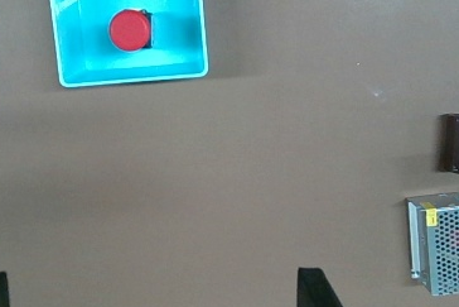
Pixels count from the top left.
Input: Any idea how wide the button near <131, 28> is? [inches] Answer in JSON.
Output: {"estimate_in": 1.6}
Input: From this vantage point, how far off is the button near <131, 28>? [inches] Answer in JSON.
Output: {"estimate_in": 17.8}
